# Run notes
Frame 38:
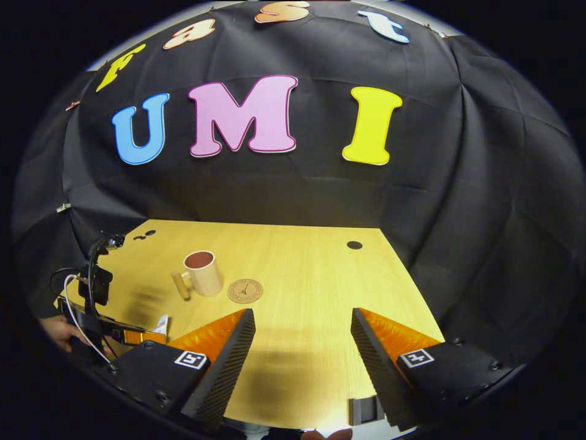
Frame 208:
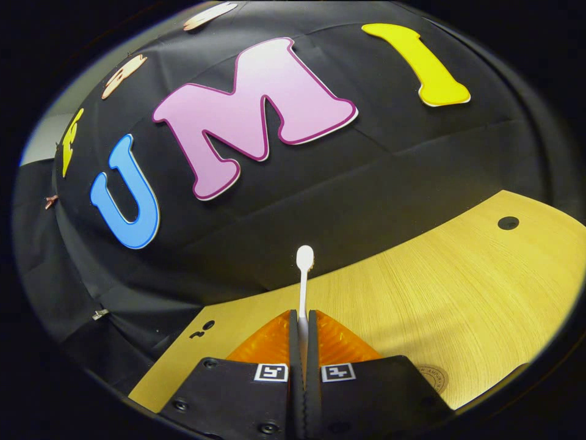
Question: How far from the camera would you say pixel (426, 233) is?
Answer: 39.0 cm.

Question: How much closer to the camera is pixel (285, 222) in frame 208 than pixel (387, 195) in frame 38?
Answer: 26.9 cm.

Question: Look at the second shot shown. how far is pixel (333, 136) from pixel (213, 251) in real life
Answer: 39.6 cm.

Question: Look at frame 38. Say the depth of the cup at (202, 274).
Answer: 38.3 cm.

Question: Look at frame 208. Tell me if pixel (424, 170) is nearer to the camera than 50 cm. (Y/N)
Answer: Y.

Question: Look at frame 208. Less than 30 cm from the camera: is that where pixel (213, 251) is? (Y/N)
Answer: N.

